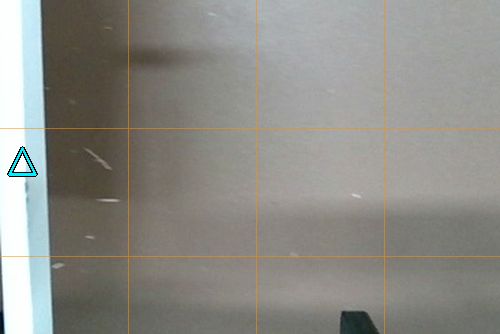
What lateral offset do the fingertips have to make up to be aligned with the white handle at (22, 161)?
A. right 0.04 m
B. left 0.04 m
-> B
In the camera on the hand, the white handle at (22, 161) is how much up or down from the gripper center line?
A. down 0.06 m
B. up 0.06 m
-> B
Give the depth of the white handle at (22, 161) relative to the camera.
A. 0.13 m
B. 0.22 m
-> A
